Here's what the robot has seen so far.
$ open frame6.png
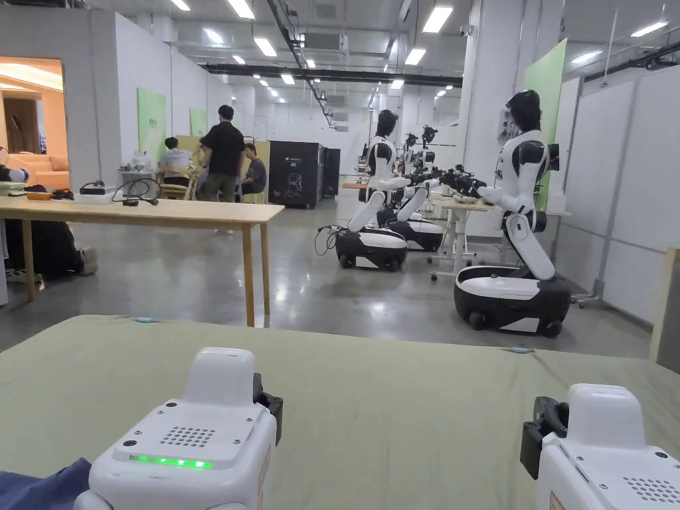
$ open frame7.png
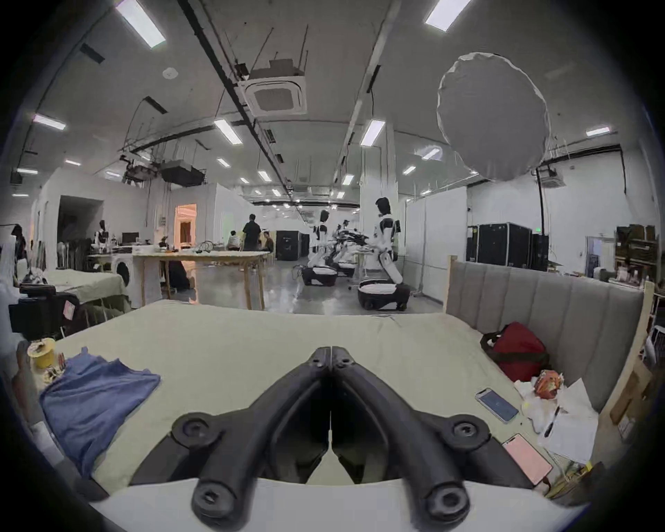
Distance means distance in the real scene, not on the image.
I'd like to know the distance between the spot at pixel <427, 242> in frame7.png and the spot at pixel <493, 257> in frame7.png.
5.4 feet
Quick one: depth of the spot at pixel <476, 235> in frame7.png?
11.9 feet
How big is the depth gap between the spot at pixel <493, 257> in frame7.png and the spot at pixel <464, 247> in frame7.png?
2.9 feet
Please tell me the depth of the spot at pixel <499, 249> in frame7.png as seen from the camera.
9.7 feet
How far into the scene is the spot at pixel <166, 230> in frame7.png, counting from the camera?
18.9 feet
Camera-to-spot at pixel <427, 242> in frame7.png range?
10.4 feet
